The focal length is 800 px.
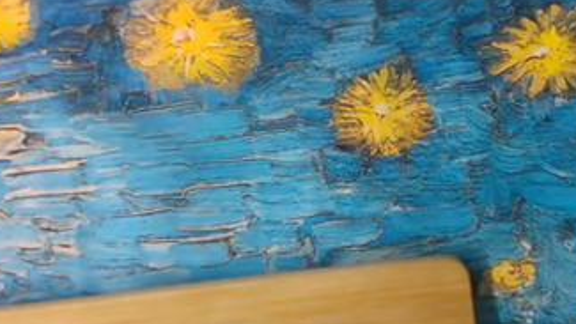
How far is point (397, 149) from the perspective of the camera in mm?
417

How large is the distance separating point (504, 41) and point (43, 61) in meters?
0.24

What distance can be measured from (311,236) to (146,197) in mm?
87

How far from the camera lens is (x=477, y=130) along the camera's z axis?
1.352ft

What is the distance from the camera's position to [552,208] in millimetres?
408

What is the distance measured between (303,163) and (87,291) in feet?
0.42

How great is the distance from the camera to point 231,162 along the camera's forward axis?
42.7 centimetres

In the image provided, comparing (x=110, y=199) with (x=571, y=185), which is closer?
(x=571, y=185)

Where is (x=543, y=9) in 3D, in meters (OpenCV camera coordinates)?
(0.134, -0.081, 0.408)

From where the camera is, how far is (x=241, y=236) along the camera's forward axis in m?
0.43

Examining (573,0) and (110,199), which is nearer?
(573,0)

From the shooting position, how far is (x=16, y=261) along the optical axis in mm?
439

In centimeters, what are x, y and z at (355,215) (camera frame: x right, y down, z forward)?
(3.5, 2.8, 42.0)

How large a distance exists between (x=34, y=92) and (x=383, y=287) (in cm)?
20.6

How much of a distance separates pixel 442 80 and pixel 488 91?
0.03 metres

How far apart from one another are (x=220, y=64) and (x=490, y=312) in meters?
0.19

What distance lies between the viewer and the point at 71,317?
421 mm

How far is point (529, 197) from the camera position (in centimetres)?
40.9

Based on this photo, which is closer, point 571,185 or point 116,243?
point 571,185

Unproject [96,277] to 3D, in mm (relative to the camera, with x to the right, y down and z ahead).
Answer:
(-97, 59, 434)

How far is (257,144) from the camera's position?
0.43m
